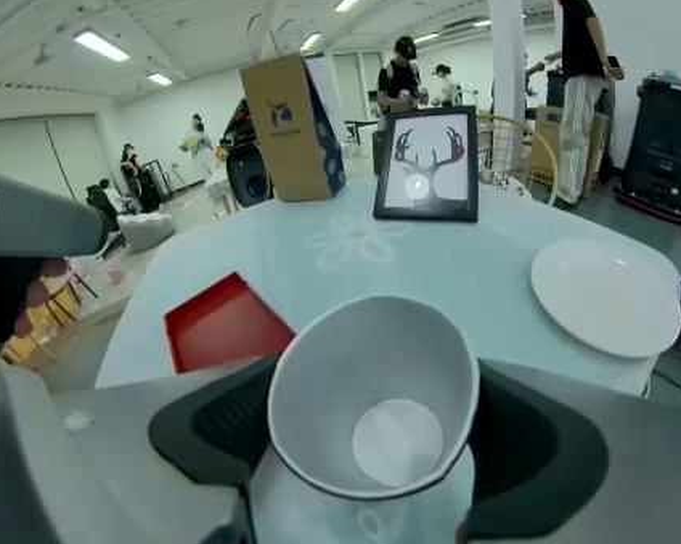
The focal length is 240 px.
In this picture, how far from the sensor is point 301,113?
354 millimetres

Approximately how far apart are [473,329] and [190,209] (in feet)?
16.17

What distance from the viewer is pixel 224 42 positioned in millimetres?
2986

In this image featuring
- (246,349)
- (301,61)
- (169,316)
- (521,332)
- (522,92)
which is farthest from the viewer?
(522,92)

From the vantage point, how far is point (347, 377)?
0.369ft

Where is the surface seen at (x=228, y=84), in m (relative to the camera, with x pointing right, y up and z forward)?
(-2.531, 3.905, 4.157)

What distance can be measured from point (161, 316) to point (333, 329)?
282 millimetres

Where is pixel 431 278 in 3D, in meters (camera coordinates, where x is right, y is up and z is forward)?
(0.089, -0.007, 0.228)

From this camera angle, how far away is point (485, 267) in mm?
218

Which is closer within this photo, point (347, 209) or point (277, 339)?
point (277, 339)

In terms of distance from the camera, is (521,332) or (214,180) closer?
(521,332)

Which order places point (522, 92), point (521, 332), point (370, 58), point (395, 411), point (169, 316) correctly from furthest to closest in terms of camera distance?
point (370, 58) > point (522, 92) > point (169, 316) > point (521, 332) > point (395, 411)

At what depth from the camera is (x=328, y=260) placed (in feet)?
0.96

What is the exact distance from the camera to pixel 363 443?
0.11 metres

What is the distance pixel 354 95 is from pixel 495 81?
4049 mm

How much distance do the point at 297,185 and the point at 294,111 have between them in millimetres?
140

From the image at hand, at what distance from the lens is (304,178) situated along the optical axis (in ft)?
1.45

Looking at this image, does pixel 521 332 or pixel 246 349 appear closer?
pixel 521 332

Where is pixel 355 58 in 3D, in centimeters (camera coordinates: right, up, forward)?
(20.1, 474.5, 423.2)

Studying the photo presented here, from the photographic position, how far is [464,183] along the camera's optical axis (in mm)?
290

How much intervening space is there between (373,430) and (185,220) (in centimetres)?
439.0

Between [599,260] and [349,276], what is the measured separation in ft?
0.88

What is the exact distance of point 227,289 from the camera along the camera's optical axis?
0.940 ft
